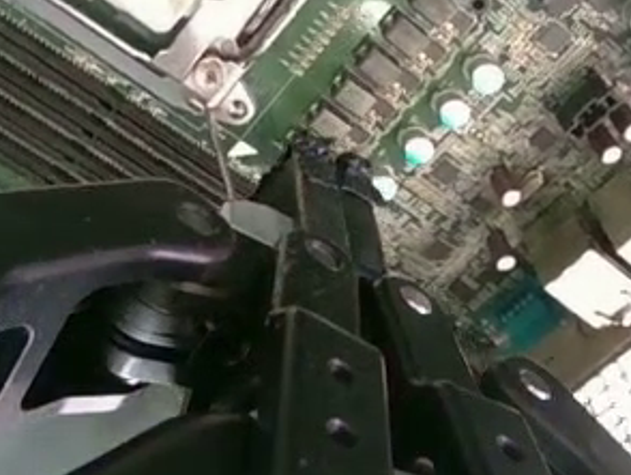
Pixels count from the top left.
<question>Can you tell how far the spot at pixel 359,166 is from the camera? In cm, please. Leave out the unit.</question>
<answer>16.0</answer>
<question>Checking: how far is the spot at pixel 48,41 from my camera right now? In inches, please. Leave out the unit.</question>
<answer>8.7</answer>
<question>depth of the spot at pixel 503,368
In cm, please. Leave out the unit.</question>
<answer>11.9</answer>
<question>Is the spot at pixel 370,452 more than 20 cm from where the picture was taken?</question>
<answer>No.</answer>
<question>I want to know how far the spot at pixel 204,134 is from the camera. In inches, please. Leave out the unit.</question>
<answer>9.3</answer>
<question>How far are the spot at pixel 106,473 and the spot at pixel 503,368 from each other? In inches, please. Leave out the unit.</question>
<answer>2.5</answer>
